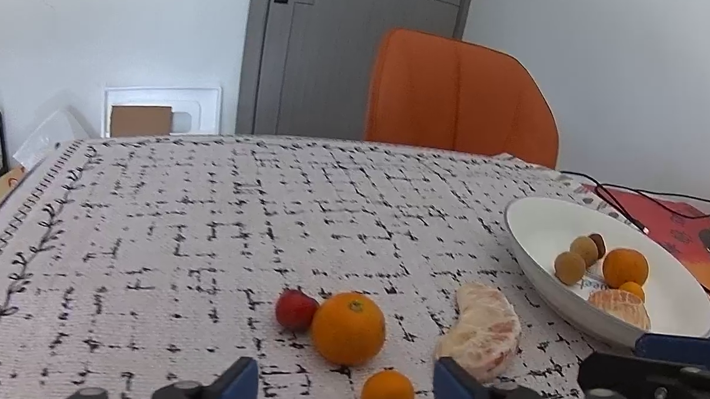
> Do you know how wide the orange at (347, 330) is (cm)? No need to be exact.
4
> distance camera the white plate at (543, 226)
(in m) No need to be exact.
0.37
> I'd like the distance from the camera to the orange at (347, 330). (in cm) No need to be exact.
21
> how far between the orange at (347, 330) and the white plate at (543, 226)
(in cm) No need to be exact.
25
